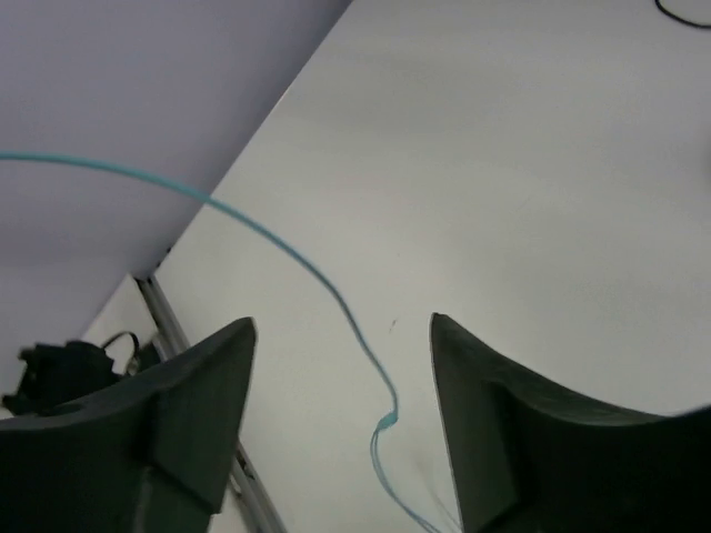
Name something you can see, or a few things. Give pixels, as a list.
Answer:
- cable [304, 262]

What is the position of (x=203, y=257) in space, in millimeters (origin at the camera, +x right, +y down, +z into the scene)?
(-215, -18, 612)

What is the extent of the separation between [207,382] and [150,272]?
0.72 meters

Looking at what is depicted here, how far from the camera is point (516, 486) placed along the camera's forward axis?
7.2 cm

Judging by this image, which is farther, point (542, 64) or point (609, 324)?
point (542, 64)

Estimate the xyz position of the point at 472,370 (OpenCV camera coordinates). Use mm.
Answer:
(26, 22, 98)

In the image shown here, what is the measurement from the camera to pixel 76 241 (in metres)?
0.67

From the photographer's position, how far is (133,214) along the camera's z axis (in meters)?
0.69

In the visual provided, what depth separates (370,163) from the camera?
481 millimetres

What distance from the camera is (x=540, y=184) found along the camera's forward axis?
34.6 centimetres

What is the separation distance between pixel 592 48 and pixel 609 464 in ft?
1.38

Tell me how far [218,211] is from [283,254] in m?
0.19

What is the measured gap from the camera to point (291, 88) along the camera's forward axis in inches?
26.20

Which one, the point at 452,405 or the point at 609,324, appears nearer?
the point at 452,405

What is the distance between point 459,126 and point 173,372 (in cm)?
39.2

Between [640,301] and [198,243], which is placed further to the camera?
[198,243]

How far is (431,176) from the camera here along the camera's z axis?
419mm

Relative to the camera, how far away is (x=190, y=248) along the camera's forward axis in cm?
64.5
